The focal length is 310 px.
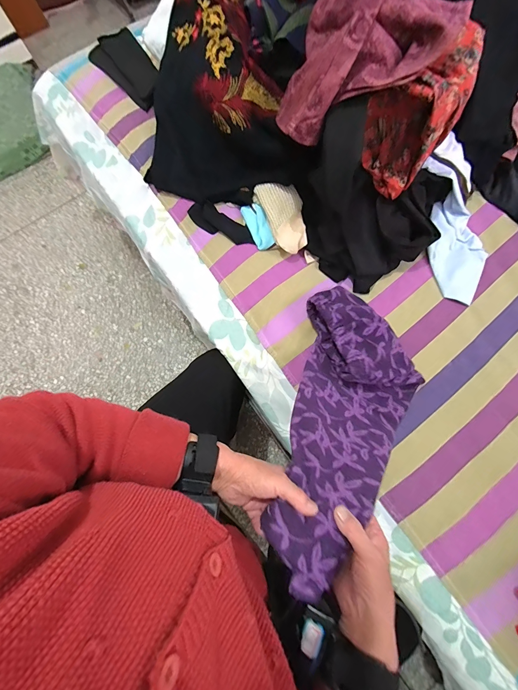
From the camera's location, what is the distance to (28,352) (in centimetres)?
116.9

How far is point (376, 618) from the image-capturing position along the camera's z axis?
297mm

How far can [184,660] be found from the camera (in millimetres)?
168

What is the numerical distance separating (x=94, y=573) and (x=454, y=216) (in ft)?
2.55

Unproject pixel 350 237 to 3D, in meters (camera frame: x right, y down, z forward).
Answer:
(0.170, -0.201, 0.572)

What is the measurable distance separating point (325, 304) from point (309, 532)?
0.34 meters

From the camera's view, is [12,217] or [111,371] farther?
[12,217]

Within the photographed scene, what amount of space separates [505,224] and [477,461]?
1.671 feet

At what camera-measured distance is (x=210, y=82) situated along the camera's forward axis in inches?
21.53

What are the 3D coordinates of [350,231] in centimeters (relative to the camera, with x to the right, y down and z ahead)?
(16.8, -21.0, 56.5)

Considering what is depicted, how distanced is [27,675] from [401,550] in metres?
0.52

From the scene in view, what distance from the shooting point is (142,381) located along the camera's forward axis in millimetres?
1100

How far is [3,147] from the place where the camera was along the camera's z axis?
4.669ft

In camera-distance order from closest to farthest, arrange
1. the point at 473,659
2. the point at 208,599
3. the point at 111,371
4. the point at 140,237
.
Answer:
the point at 208,599
the point at 473,659
the point at 140,237
the point at 111,371

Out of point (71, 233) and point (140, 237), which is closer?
point (140, 237)

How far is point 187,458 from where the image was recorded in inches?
13.05

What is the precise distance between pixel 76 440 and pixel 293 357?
1.219 feet

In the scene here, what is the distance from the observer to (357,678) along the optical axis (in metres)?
0.28

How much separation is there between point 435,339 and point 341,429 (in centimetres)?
28.0

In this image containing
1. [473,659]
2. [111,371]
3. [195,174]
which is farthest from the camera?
[111,371]

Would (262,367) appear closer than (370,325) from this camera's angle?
No

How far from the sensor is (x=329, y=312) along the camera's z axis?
1.707 feet

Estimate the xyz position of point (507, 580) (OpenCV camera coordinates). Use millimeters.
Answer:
(368, 348, 455)
